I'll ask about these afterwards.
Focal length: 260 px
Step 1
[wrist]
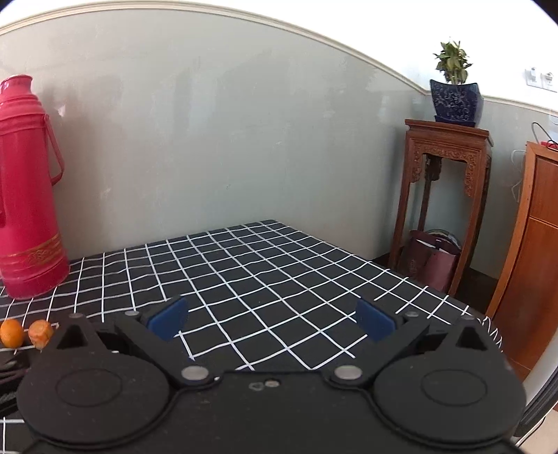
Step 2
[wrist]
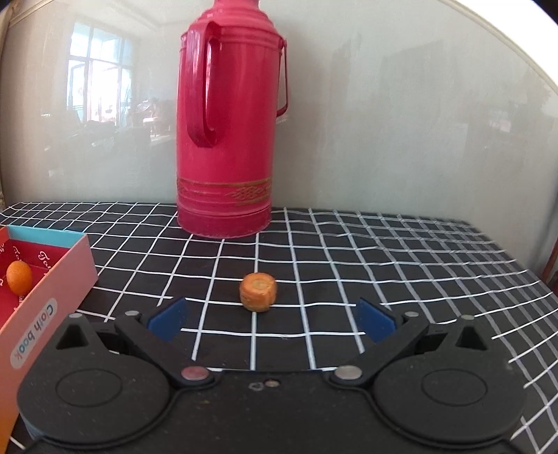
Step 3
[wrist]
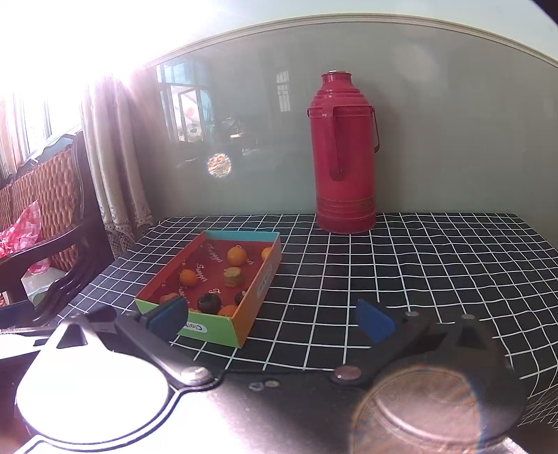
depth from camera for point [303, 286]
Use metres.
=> About 0.414 m.
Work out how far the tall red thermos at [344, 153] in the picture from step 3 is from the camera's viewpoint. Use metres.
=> About 0.482 m.
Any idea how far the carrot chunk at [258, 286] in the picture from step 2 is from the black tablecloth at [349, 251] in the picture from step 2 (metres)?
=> About 0.161 m.
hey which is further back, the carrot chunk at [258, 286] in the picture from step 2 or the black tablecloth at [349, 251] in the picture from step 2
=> The black tablecloth.
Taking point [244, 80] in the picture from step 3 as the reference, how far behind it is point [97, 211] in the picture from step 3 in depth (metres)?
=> About 0.171 m.
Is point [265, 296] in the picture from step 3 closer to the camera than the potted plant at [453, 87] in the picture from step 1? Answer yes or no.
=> Yes.
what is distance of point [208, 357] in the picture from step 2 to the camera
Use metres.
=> About 0.178 m.
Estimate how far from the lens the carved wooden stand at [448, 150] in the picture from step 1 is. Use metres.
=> About 0.654 m.
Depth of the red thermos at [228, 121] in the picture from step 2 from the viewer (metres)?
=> About 0.278 m.
